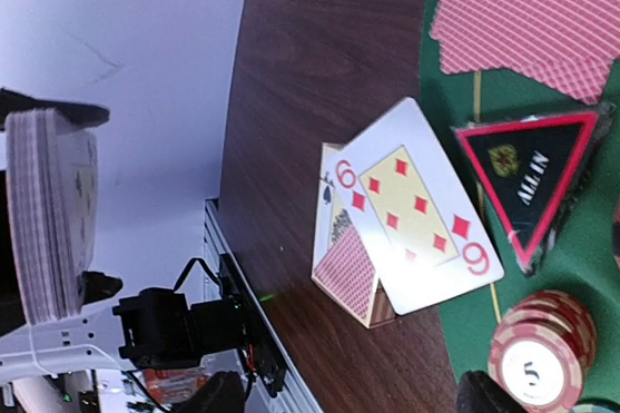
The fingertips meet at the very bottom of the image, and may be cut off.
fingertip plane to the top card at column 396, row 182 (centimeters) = 10
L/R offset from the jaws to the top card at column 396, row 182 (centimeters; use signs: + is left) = -2
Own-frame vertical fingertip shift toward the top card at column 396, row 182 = up
